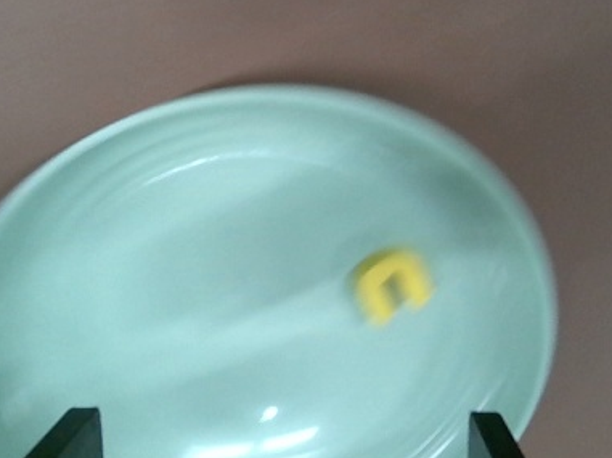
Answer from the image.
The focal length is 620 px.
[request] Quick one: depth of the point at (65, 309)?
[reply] The point at (65, 309) sits about 20.9 cm away.
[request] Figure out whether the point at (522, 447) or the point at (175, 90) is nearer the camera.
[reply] Should be the point at (175, 90).
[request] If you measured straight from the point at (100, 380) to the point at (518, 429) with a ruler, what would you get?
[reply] It comes to 15.2 cm.
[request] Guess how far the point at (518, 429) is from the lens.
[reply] Maybe 22.9 cm.
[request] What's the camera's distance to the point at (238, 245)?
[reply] 20.9 cm from the camera.
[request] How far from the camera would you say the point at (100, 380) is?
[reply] Its depth is about 22.4 cm.
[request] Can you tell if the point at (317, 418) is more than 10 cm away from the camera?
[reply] Yep
